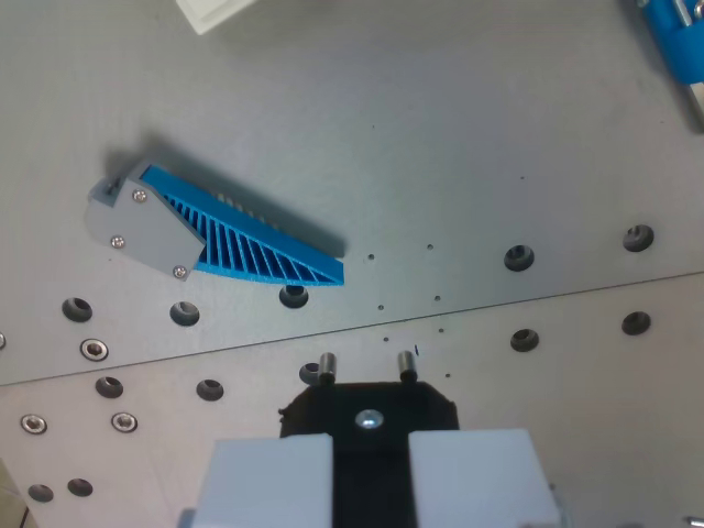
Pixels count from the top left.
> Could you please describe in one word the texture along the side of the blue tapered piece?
Ribbed
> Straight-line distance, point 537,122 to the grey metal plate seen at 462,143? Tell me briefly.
~4.2 cm
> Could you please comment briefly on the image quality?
Slightly soft, with muted contrast
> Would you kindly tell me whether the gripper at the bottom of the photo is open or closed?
The gripper is open.
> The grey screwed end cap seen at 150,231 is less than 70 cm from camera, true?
Yep.
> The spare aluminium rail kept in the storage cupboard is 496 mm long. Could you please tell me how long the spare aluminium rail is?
The spare aluminium rail is 496 mm long.
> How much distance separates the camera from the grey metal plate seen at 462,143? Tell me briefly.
Somewhere near 37.6 cm.
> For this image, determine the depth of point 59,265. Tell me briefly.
About 40.6 cm from the camera.
